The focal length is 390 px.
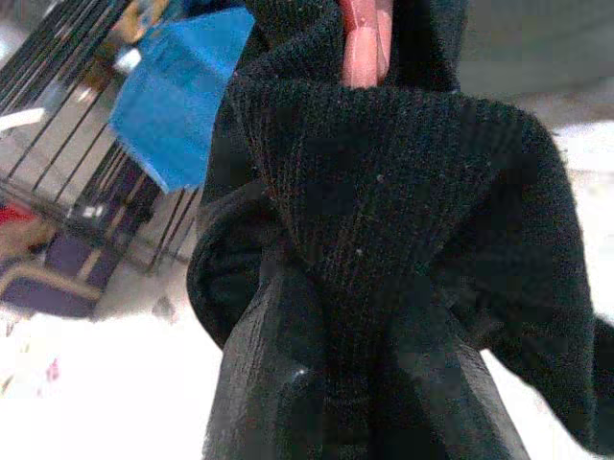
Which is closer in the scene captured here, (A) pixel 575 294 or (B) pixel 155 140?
(A) pixel 575 294

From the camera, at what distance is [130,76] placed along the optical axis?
79.8 centimetres

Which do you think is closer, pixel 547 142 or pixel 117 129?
pixel 547 142

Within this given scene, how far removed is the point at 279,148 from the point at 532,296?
6.2 cm

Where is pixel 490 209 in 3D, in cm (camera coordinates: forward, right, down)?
(7.4, 3.5, -0.4)

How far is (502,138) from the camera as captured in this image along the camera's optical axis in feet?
0.194

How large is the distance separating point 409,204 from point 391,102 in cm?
1.6

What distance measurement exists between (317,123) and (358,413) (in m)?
0.053

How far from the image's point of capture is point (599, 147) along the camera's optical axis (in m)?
0.871

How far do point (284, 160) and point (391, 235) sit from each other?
0.070 feet

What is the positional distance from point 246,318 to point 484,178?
1.81 inches

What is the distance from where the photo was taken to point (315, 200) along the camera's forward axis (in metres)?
0.064

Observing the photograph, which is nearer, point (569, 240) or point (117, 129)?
point (569, 240)

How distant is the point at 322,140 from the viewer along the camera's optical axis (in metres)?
0.061

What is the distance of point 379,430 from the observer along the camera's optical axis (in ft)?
0.219

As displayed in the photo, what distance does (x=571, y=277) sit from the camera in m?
0.075

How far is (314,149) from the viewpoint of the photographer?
62 millimetres

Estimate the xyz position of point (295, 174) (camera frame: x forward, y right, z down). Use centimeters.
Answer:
(6.4, -0.2, -0.9)

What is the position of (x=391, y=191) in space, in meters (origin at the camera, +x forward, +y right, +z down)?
(0.060, 0.013, -0.006)

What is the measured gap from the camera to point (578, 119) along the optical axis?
0.933m
